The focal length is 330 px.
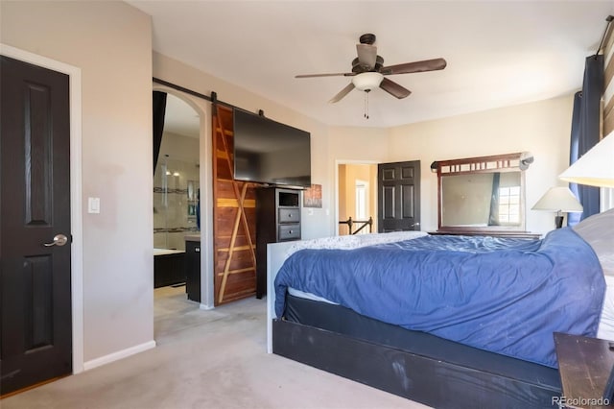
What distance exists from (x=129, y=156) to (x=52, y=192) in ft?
1.90

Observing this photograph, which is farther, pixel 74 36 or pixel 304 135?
pixel 304 135

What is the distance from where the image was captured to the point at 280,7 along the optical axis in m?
2.57

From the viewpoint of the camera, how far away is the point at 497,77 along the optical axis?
387cm

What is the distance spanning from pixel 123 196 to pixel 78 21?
1245 millimetres

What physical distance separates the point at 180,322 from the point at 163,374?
1.13 meters

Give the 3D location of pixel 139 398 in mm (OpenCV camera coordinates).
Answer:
(-961, 1115, 1887)

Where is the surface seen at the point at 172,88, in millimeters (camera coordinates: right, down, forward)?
(-1396, -1197, 3404)

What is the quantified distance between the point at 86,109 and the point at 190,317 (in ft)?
7.14

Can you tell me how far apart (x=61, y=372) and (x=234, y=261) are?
2090 mm

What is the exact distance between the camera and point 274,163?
427 cm

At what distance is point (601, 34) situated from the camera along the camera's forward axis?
9.48 feet

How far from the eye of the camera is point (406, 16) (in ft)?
8.82

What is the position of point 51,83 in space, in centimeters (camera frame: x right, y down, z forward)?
(-167, -79, 215)

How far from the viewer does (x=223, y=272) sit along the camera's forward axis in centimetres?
392

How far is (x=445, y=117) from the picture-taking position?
17.7 feet

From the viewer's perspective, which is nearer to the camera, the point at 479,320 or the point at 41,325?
the point at 479,320

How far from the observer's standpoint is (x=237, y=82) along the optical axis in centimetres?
407

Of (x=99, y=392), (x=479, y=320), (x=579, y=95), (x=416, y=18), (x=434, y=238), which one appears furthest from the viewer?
(x=579, y=95)

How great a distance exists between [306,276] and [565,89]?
4299mm

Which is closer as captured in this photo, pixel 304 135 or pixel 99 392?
pixel 99 392

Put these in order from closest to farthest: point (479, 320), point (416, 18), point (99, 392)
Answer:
1. point (479, 320)
2. point (99, 392)
3. point (416, 18)

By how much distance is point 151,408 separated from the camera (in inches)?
70.6
